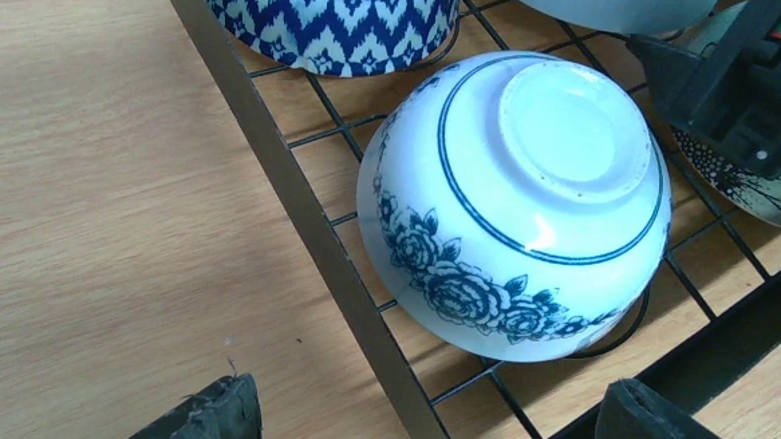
- image from the wrist: is it up or down to get on the blue floral bowl at (516, 206)
- Up
- Does the blue floral bowl at (516, 206) lie left or right of the jaws?
- Right
- Please estimate how far the blue floral bowl at (516, 206) lies ahead of the gripper tips along its pointing axis.
- ~6.5 cm
